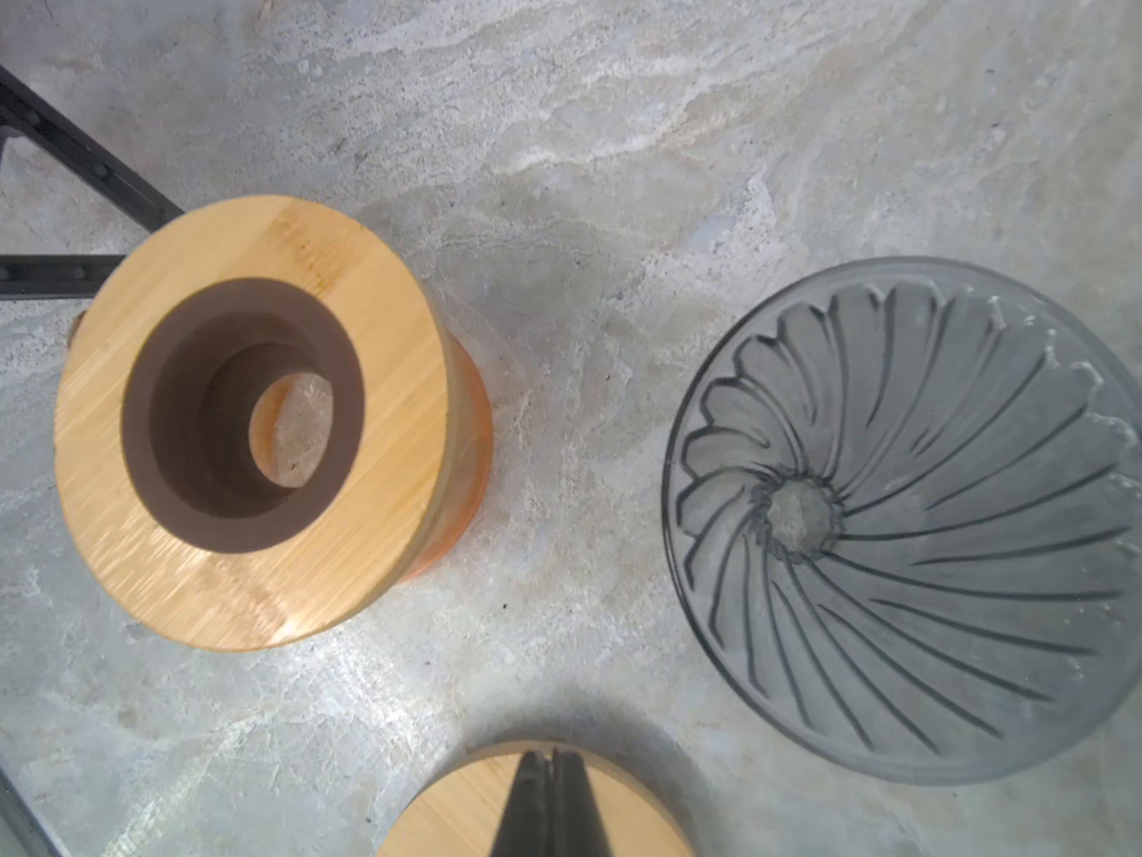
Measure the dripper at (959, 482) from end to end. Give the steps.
Actual size ≈ 11.1 cm
Edges: (743, 699), (1100, 343)
Size in the image = √((1100 − 743)² + (699 − 343)²) = 504 px
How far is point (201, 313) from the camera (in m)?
0.136
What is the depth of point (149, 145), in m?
0.261
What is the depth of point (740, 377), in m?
0.143
